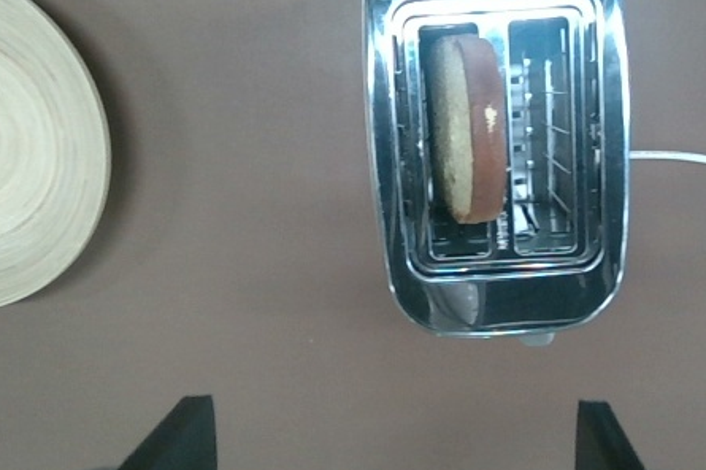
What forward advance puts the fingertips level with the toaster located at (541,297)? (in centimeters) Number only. 21.0
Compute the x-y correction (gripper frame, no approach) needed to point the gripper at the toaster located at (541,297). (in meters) right by 0.073 / down by 0.030
